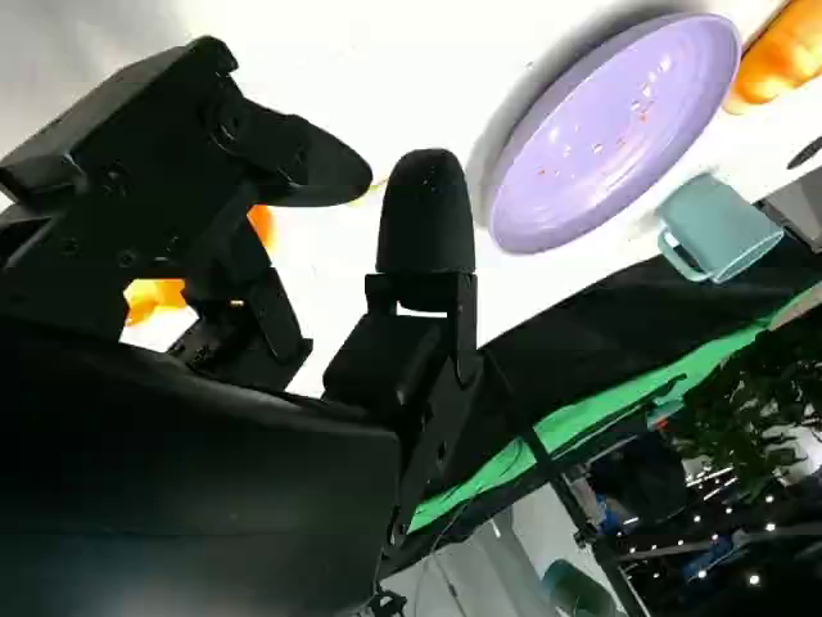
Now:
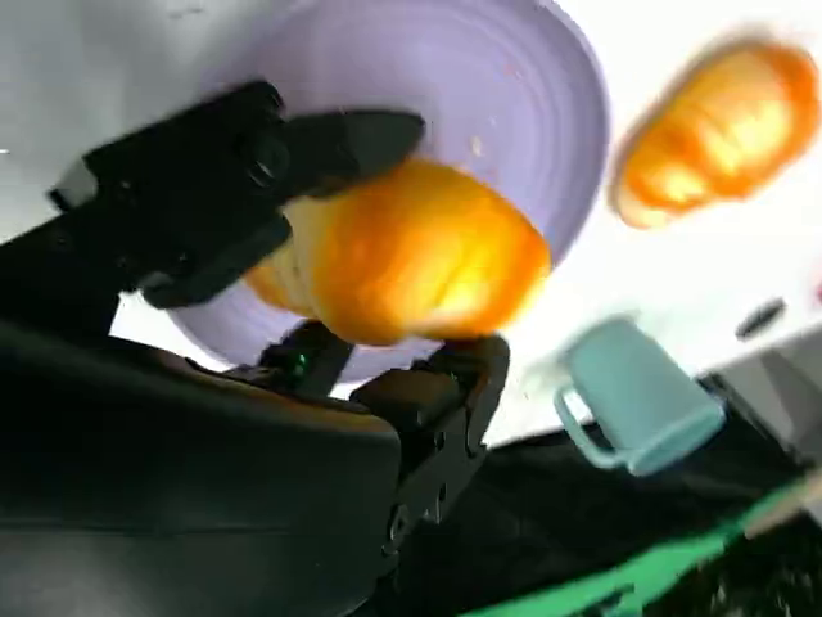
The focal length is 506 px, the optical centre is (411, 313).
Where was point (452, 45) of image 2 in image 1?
[648, 41]
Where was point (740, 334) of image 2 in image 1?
[790, 167]
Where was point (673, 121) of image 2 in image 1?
[771, 43]
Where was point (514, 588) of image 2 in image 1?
[600, 384]
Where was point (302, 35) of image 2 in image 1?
[573, 59]
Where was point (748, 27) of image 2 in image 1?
out of view
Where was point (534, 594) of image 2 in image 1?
[616, 387]
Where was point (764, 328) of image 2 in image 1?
[811, 158]
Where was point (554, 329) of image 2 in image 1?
[658, 191]
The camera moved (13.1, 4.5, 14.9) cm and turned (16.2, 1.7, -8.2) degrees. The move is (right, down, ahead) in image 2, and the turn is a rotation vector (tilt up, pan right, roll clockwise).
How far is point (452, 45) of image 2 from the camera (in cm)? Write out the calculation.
Match in image 1: (648, 41)
Lens distortion: small
Corrected for the turn = (648, 41) rotated by (-16.2, -1.7, 8.2) degrees = (632, 237)
Shift in y = 237 − 45 = 192 px
Pixels from centre = 237 − 313 = -76 px
Depth = (focal length × move down − pixels from centre × move ahead) / shift = (506 × 4.5 − (-76) × 14.9) / 192 = (2277 − (-1132.4)) / 192 = 3409.4 / 192 = 17.8 cm
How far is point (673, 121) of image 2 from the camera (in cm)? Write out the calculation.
Match in image 1: (771, 43)
Lens distortion: small
Corrected for the turn = (771, 43) rotated by (-16.2, -1.7, 8.2) degrees = (741, 255)
Shift in y = 255 − 121 = 134 px
Pixels from centre = 255 − 313 = -58 px
Depth = (focal length × move down − pixels from centre × move ahead) / shift = (506 × 4.5 − (-58) × 14.9) / 134 = (2277 − (-864.2)) / 134 = 3141.2 / 134 = 23.4 cm
